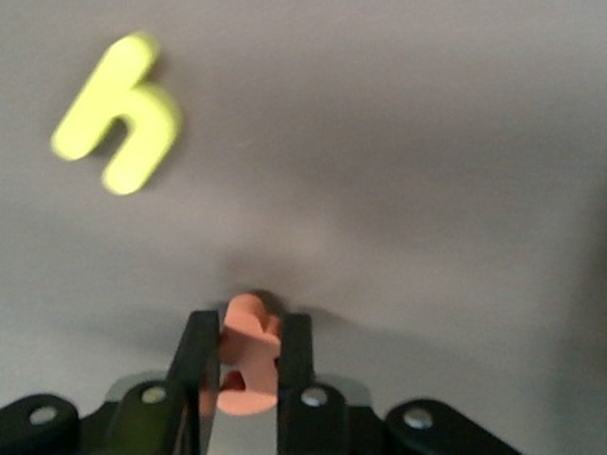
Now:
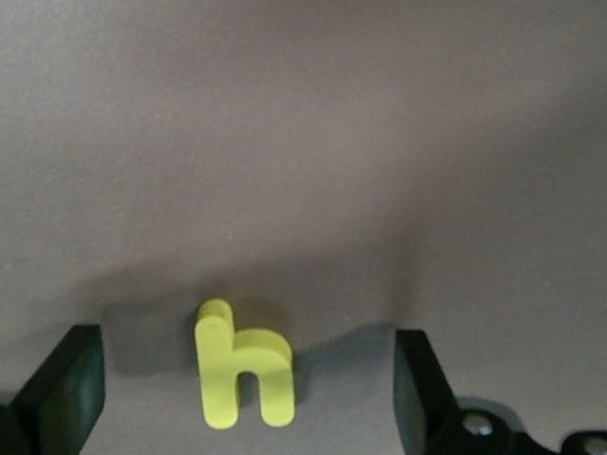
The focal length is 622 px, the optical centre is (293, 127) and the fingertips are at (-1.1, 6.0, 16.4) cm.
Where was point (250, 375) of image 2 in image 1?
[124, 128]
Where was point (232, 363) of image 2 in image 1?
[120, 101]
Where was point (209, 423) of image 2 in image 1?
[52, 142]
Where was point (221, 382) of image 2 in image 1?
[98, 109]
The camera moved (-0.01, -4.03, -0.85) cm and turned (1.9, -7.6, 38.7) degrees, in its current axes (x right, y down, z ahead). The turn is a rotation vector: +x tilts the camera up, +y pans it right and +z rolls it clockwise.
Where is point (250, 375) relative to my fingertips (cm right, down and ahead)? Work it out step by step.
In image 1: (124, 128)
Lens distortion: small
Corrected for the turn = (124, 128) rotated by (-1.9, 7.6, -38.7) degrees = (247, 224)
Parallax in y = 224 − 375 = -151 px
Pixels from centre = 224 − 127 = 97 px
Depth = (focal length × move down − pixels from centre × move ahead) / parallax = (622 × (-4.03) − 97 × (-0.85)) / (-151) = (-2506.66 − (-82.45)) / (-151) = -2424.21 / (-151) = 16.1 cm
Right of the camera = (x − centre x) × depth / focal length = (250 − 293) × 16.1 / 622 = -1.1 cm
Down from the camera = (y − centre y) × depth / focal length = (375 − 127) × 16.1 / 622 = 6.4 cm
Offset = (right, down, depth) − fingertips = (-1.1, 6.4, 16.1) − (-1.1, 6.0, 16.4) = (0.0, 0.4, -0.3) cm
Would the fingertips close on that exact spot? yes
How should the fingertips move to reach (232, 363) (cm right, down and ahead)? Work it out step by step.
In image 1: (120, 101)
Lens distortion: small
Corrected for the turn = (120, 101) rotated by (-1.9, 7.6, -38.7) degrees = (228, 205)
Parallax in y = 205 − 363 = -158 px
Pixels from centre = 205 − 127 = 78 px
Depth = (focal length × move down − pixels from centre × move ahead) / parallax = (622 × (-4.03) − 78 × (-0.85)) / (-158) = (-2506.66 − (-66.3)) / (-158) = -2440.36 / (-158) = 15.4 cm
Right of the camera = (x − centre x) × depth / focal length = (232 − 293) × 15.4 / 622 = -1.5 cm
Down from the camera = (y − centre y) × depth / focal length = (363 − 127) × 15.4 / 622 = 5.8 cm
Offset = (right, down, depth) − fingertips = (-1.5, 5.8, 15.4) − (-1.1, 6.0, 16.4) = (-0.4, -0.2, -1.0) cm
Would the fingertips close on that exact spot? yes
